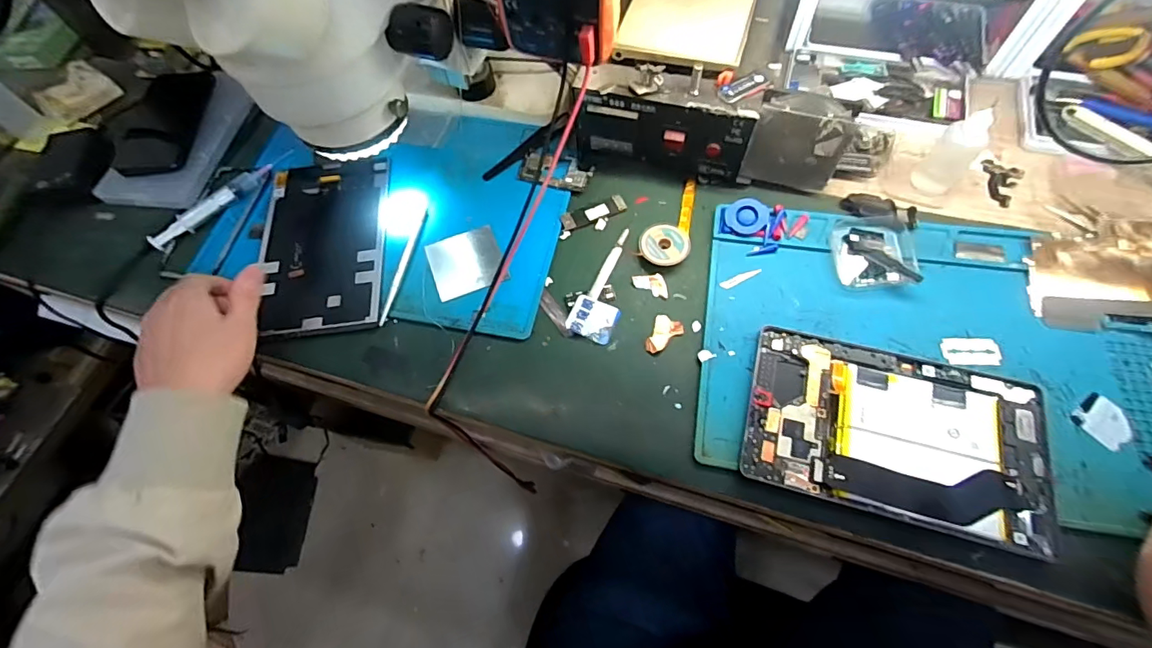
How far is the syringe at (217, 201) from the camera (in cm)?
50.9
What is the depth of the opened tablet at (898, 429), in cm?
36.6
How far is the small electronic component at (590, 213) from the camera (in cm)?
48.2
